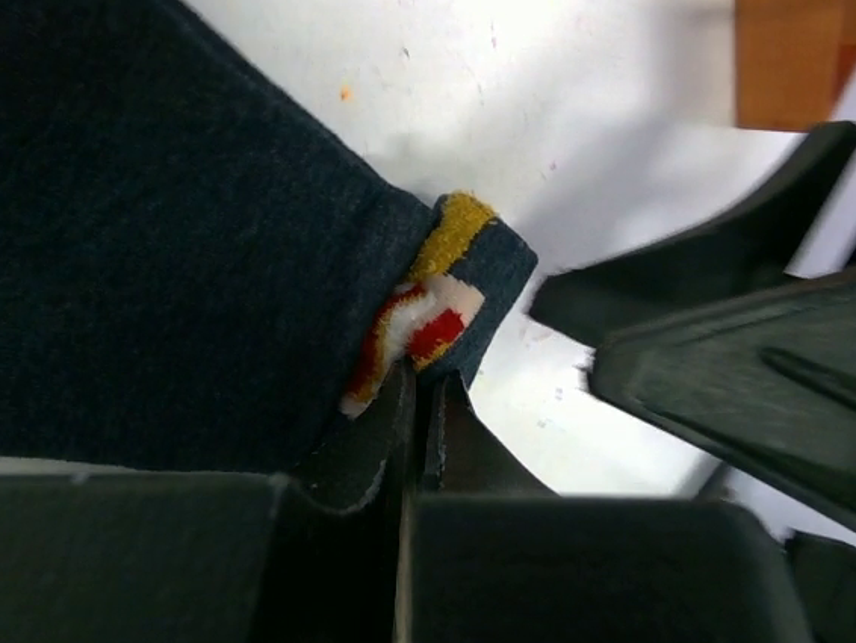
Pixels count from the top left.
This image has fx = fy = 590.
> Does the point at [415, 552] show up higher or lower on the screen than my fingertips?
lower
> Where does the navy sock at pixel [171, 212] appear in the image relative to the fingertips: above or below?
above
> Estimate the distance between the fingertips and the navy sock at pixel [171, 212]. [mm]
71
